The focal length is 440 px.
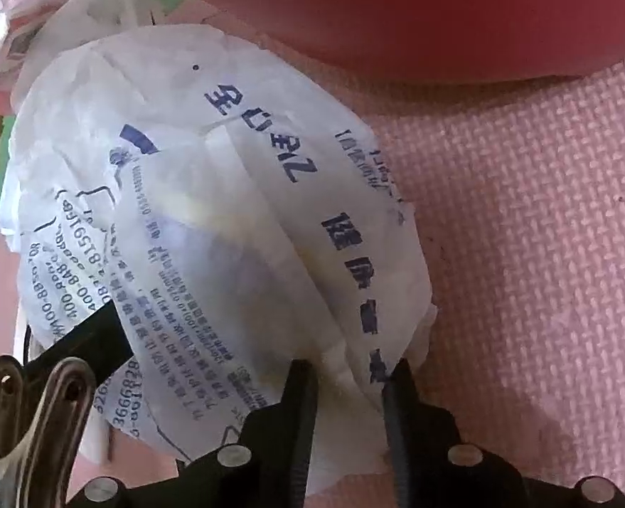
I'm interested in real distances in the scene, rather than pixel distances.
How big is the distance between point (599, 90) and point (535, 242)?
0.05 meters

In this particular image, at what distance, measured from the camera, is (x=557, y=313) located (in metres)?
0.11

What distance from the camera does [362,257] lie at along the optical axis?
103 mm

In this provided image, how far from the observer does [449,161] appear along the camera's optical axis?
0.13 metres

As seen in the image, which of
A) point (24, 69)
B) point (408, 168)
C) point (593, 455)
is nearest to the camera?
point (593, 455)

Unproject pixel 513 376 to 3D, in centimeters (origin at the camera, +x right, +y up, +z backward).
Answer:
(5.7, -3.5, -11.2)

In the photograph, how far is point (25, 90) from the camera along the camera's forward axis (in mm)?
204

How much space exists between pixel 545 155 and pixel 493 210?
23 mm

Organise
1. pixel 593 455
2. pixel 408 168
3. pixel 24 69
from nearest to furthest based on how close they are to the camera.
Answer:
1. pixel 593 455
2. pixel 408 168
3. pixel 24 69

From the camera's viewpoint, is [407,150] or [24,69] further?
[24,69]

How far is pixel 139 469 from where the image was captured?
0.22 metres

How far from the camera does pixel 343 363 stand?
105 mm

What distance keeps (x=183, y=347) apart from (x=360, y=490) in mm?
84

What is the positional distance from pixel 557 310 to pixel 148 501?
0.360 feet

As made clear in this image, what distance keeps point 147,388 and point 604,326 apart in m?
0.12

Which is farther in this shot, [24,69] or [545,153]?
[24,69]

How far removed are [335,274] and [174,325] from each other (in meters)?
0.04

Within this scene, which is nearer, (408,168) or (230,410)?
(230,410)

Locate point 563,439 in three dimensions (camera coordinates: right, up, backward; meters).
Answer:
(0.070, -0.053, -0.101)

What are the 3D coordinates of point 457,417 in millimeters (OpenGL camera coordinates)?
(43, -50, -121)

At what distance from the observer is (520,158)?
0.12 metres

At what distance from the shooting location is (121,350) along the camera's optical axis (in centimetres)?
11.1

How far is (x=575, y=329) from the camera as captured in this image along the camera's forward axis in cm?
10.3
